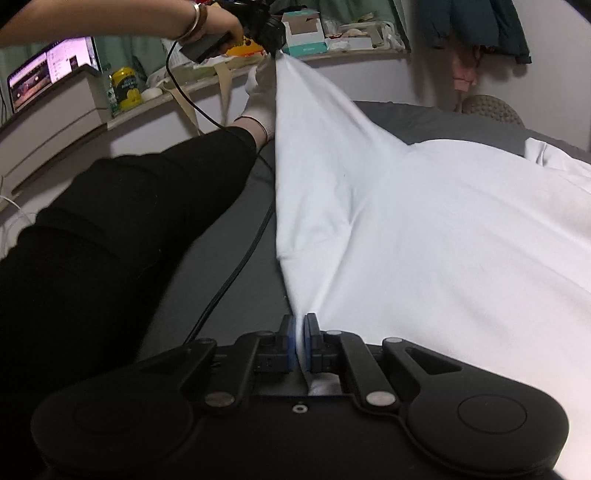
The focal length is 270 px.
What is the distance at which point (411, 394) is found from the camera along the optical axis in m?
0.06

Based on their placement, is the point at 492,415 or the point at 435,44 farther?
the point at 435,44

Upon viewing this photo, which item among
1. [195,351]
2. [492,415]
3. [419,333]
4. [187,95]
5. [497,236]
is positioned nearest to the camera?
[492,415]

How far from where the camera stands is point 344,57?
787 millimetres

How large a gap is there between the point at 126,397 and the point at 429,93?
1660 mm

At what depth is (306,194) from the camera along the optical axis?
0.21 meters

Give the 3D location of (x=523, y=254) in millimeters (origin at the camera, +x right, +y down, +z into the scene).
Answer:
(151, -1, 140)

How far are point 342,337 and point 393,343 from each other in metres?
0.02

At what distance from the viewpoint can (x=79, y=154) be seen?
459mm

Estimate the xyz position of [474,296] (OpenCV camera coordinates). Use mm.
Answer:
(98, 22, 132)

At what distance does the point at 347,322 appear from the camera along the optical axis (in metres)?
0.14

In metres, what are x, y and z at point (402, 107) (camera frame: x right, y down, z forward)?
(0.225, -0.331, 0.512)

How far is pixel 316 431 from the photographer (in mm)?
47

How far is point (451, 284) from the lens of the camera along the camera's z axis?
142mm

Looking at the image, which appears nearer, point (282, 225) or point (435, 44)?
point (282, 225)

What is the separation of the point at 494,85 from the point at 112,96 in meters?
1.71

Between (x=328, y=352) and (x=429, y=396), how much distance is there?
47mm

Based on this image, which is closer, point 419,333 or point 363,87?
point 419,333

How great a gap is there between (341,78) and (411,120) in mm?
562

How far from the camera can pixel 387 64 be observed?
932mm

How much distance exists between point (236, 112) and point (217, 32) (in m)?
0.39

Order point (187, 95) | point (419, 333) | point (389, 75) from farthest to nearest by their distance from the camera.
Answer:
point (389, 75), point (187, 95), point (419, 333)

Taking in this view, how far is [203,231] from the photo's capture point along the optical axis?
0.26 m
